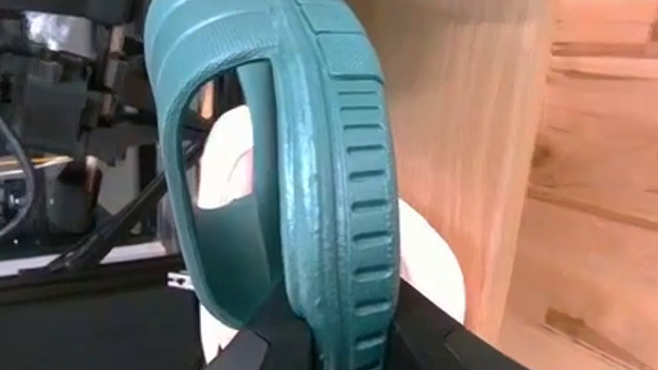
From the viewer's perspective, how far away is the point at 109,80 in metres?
0.310

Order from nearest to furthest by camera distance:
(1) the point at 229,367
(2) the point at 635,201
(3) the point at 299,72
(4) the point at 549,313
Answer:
(1) the point at 229,367, (3) the point at 299,72, (2) the point at 635,201, (4) the point at 549,313

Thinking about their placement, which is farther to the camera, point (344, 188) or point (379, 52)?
point (379, 52)

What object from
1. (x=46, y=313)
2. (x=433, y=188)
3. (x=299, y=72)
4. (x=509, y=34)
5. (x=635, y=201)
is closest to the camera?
(x=299, y=72)

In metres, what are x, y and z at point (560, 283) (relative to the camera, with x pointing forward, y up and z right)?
(0.345, -0.067, 0.156)

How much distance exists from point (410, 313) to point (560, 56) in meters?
0.311

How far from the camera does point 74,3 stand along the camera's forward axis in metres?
0.301

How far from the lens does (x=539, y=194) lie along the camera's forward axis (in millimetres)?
355

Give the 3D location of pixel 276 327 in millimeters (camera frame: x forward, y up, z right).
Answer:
(74, -22, -8)

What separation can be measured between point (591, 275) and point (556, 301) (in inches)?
1.29

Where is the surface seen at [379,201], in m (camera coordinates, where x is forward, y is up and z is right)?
(0.081, -0.003, 0.008)

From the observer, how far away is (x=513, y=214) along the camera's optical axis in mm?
212

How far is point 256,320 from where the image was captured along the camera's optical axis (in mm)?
77

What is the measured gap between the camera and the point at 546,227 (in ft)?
1.154

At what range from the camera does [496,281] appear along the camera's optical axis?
0.713 ft

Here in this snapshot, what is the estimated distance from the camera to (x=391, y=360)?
0.078 meters

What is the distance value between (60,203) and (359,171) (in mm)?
307

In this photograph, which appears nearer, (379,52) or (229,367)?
(229,367)

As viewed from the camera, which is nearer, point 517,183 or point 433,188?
point 517,183

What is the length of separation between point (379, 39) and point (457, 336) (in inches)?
8.08

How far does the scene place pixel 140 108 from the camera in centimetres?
32.8

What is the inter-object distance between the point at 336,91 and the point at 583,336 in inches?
12.65
